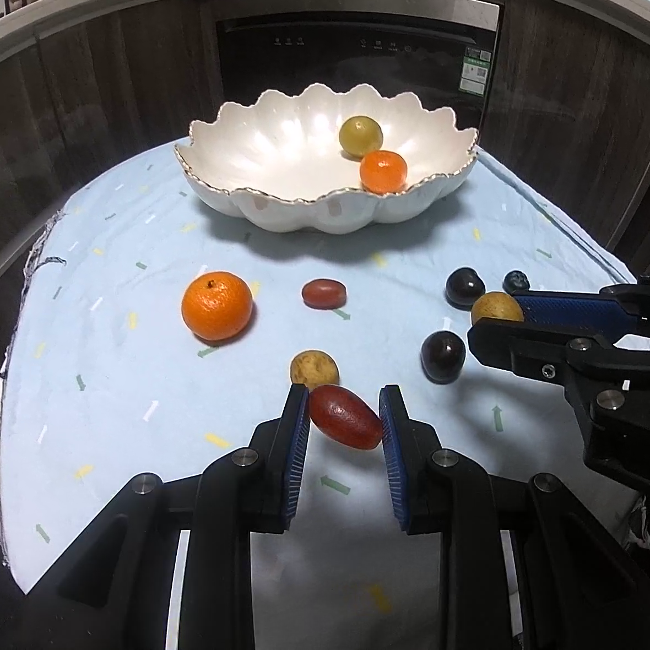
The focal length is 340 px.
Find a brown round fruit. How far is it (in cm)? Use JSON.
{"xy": [315, 368], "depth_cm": 17.2}
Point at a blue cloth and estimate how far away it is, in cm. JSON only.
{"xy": [100, 374], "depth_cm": 18.4}
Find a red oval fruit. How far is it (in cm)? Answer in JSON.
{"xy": [345, 417], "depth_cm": 11.0}
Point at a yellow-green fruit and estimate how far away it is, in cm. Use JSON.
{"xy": [359, 135], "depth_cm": 32.1}
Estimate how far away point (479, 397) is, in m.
0.181
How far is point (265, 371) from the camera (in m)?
0.194
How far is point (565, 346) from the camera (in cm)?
8.5
